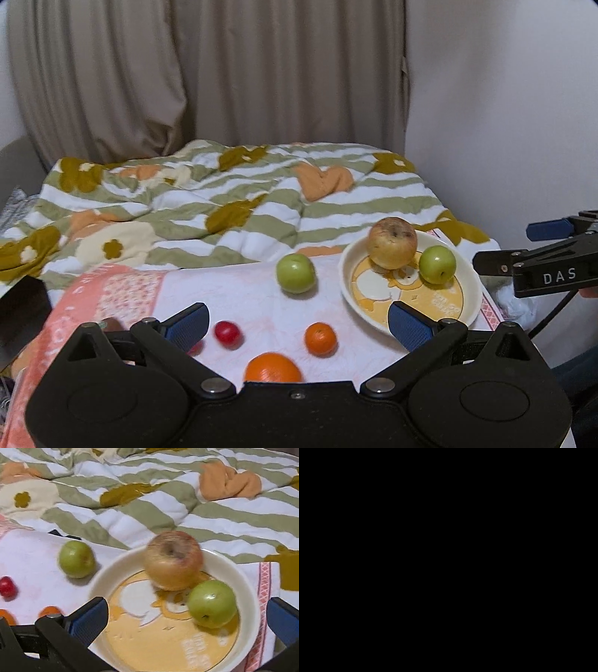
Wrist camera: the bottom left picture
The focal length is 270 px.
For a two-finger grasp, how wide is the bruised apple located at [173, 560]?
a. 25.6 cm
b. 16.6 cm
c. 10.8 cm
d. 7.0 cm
d
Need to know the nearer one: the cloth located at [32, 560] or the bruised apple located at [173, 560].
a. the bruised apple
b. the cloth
a
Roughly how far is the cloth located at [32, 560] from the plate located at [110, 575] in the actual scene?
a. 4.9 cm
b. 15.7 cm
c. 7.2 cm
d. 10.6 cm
b
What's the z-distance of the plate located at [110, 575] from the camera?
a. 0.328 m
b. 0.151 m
a
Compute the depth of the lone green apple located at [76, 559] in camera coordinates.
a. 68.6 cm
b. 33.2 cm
b
